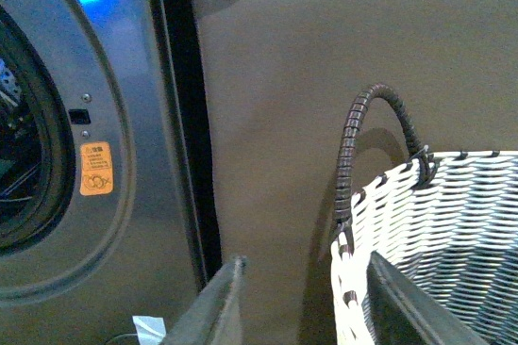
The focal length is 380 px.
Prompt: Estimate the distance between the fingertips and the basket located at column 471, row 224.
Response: Something like 0.363 meters.

